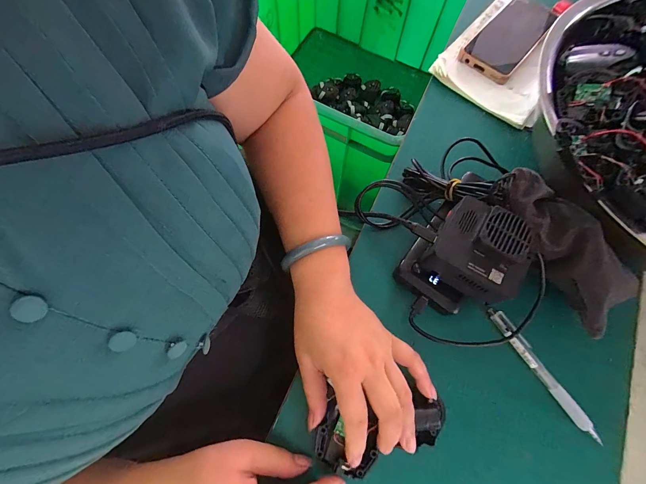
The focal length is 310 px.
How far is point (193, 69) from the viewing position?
0.16 meters

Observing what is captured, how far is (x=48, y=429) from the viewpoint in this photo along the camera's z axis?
0.15m

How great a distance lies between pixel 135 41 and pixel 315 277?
20.2 centimetres

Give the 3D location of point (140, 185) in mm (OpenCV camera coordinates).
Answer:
(-91, -28, 154)

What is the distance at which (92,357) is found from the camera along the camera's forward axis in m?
0.16

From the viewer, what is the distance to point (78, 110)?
0.14 metres

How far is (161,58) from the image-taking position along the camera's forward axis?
0.15 metres

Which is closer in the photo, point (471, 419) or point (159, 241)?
point (159, 241)

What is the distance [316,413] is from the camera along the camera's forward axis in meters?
0.27

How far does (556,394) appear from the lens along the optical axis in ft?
0.95

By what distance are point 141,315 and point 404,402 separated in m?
0.20

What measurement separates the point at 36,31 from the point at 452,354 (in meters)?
0.37

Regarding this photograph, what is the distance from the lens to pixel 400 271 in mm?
318

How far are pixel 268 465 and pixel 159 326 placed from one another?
156mm

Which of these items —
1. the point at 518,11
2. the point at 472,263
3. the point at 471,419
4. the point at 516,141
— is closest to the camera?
the point at 472,263

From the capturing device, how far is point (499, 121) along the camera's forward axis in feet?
1.32

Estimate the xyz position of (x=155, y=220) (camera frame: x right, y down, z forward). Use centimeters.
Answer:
(-8.7, -1.1, 16.0)

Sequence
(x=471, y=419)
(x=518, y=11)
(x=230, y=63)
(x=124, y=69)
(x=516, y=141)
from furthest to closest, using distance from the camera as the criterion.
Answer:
(x=518, y=11)
(x=516, y=141)
(x=471, y=419)
(x=230, y=63)
(x=124, y=69)

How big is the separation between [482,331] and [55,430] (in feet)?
1.11

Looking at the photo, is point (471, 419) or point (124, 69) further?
point (471, 419)

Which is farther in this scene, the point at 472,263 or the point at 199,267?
the point at 472,263

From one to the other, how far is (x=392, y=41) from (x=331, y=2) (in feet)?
0.70

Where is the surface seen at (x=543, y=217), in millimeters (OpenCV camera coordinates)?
(201, -23, 280)
